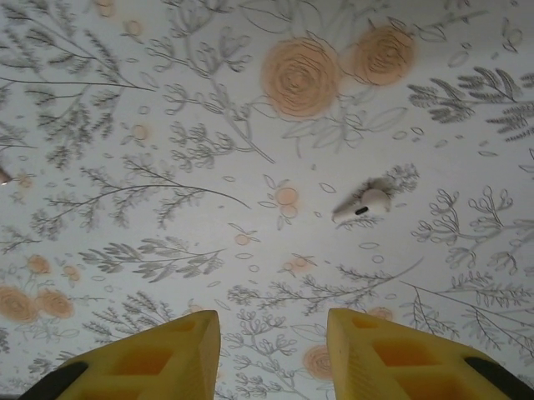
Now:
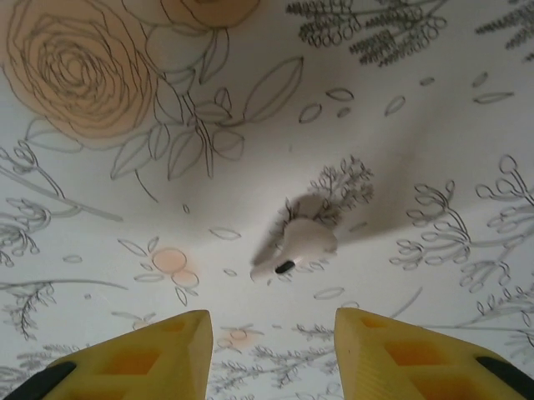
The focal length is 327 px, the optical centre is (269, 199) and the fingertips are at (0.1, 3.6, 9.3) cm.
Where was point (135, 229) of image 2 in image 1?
[278, 171]
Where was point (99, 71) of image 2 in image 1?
[309, 84]
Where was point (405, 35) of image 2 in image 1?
[455, 112]
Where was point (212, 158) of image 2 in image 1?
[341, 143]
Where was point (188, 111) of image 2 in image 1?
[341, 116]
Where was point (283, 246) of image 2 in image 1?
[359, 203]
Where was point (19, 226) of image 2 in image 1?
[212, 149]
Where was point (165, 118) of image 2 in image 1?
[328, 116]
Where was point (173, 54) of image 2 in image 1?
[348, 88]
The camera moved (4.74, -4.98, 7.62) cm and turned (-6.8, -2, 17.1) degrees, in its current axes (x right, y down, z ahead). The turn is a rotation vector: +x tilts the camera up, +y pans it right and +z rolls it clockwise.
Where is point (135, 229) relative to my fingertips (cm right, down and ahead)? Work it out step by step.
Same point in image 1: (278, 171)
Lens distortion: small
With the camera's turn undone = (278, 171) rotated by (6.8, 2, -17.1) degrees = (275, 129)
Parallax in x = 275 - 135 = 140 px
Pixels from centre = 275 - 269 = 6 px
Depth = (focal length * move right - pixels from centre * move ahead) / parallax = (327 * 4.74 - 6 * 7.62) / 140 = (1549.98 - 45.72) / 140 = 1504.26 / 140 = 10.7 cm
Right of the camera = (x - centre x) * depth / focal length = (135 - 269) * 10.7 / 327 = -4.4 cm
Down from the camera = (y - centre y) * depth / focal length = (229 - 199) * 10.7 / 327 = 1.0 cm
Offset = (right, down, depth) - fingertips = (-4.4, 1.0, 10.7) - (0.1, 3.6, 9.3) = (-4.5, -2.6, 1.4) cm
Between the fingers? no
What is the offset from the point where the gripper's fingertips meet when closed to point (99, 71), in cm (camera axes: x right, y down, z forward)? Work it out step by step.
Same point in image 1: (309, 84)
Lens distortion: small
With the camera's turn undone = (309, 84) rotated by (6.8, 2, -17.1) degrees = (279, 29)
Parallax in x = 279 - 99 = 180 px
Pixels from centre = 279 - 269 = 10 px
Depth = (focal length * move right - pixels from centre * move ahead) / parallax = (327 * 4.74 - 10 * 7.62) / 180 = (1549.98 - 76.2) / 180 = 1473.78 / 180 = 8.2 cm
Right of the camera = (x - centre x) * depth / focal length = (99 - 269) * 8.2 / 327 = -4.3 cm
Down from the camera = (y - centre y) * depth / focal length = (71 - 199) * 8.2 / 327 = -3.2 cm
Offset = (right, down, depth) - fingertips = (-4.3, -3.2, 8.2) - (0.1, 3.6, 9.3) = (-4.4, -6.8, -1.1) cm
Between the fingers? no
